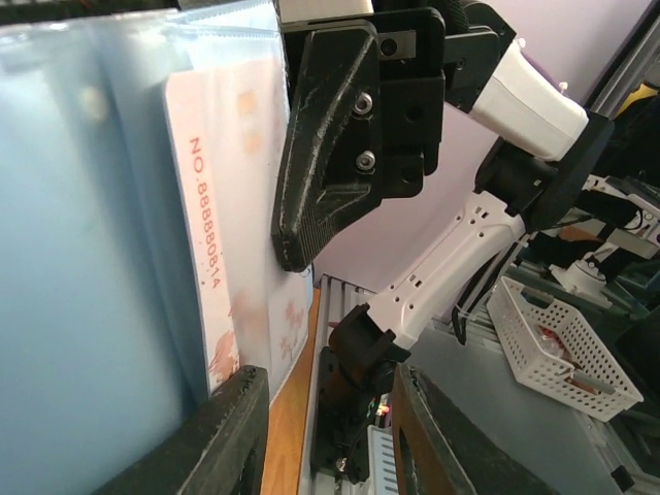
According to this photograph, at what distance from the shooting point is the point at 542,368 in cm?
71.0

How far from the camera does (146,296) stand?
61 mm

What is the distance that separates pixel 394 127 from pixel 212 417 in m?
0.13

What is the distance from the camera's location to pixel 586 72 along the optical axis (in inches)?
24.60

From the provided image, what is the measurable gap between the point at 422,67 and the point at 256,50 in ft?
0.28

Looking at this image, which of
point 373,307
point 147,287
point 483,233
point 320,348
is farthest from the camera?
point 320,348

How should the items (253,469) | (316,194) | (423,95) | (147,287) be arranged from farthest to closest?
1. (423,95)
2. (316,194)
3. (253,469)
4. (147,287)

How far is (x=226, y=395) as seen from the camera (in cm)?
7.7

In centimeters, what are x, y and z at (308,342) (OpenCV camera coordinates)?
(-2.8, 15.2, 62.5)

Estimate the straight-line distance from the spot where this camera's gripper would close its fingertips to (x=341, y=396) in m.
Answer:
0.43

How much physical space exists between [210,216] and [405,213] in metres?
0.70

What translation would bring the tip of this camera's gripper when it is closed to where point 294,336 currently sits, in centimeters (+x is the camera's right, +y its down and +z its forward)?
(-1.0, -0.8, 1.9)

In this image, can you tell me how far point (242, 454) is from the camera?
80 mm

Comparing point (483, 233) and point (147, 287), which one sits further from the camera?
point (483, 233)

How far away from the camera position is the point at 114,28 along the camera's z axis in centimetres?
5.0

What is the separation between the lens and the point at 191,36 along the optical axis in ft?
0.20

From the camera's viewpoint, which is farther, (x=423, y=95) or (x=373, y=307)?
(x=373, y=307)

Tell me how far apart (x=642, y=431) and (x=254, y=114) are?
40.15 inches

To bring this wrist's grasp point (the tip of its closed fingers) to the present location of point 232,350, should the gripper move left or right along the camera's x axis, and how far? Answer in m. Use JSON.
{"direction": "left", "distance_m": 0.019}

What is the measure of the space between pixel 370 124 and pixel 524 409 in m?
0.71

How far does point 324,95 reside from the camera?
4.52 inches

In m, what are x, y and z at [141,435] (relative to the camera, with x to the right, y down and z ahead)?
(-0.030, 0.031, 0.065)

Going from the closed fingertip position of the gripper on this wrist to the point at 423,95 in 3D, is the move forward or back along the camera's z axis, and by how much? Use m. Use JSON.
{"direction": "forward", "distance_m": 0.056}

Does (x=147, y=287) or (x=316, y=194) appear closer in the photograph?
(x=147, y=287)

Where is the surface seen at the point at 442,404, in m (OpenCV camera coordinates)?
(0.021, 0.029, 0.073)

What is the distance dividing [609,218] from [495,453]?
29.65 inches

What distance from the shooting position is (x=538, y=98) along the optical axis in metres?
0.33
